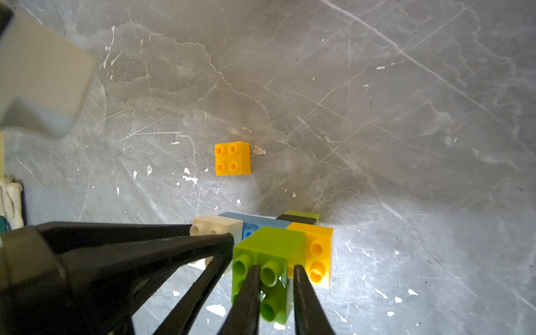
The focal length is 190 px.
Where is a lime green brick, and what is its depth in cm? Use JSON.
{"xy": [306, 214], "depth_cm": 16.6}
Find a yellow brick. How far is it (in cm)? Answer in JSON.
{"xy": [233, 163], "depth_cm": 17.7}
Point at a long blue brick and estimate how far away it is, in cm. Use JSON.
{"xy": [254, 222], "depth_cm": 13.5}
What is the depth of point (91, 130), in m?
0.270
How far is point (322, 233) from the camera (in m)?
0.117
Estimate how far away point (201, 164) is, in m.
0.210
